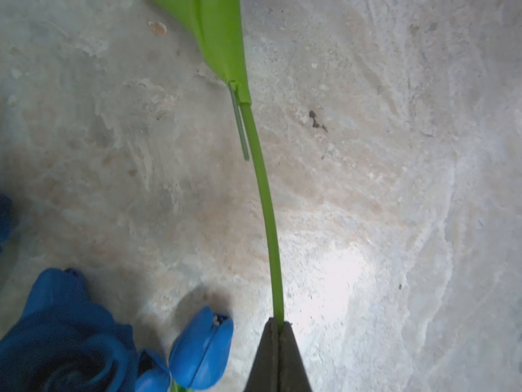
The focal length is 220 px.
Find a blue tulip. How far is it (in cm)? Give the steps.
Pixel: (199, 355)
Endpoints: (178, 338), (227, 362)
Apparent size = √((227 − 178)² + (362 − 338)²) = 55 px
Physical size ≈ 3.4 cm
Depth = focal length × physical size ÷ apparent size = 220 × 3.4 ÷ 55 = 13.6 cm
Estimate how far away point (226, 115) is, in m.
0.145
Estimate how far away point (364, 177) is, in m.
0.154
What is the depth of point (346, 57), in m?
0.145
